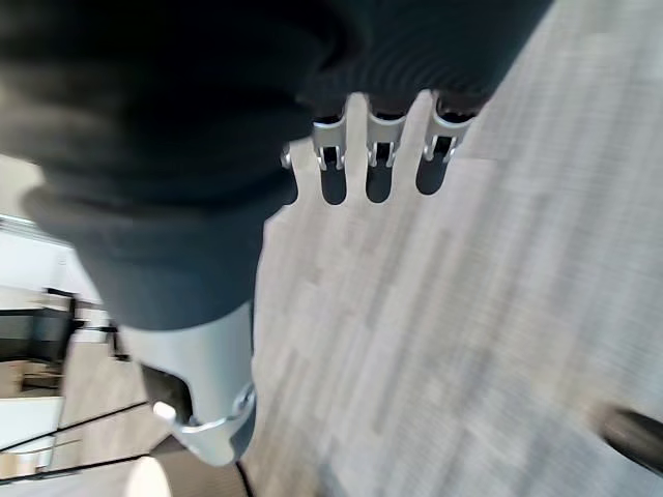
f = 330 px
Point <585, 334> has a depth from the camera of 0.504 m.
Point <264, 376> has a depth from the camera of 1.083 m.
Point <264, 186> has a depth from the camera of 0.064 m.
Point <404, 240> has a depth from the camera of 0.775 m.
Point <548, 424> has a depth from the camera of 0.518 m.
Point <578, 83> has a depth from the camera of 0.567 m.
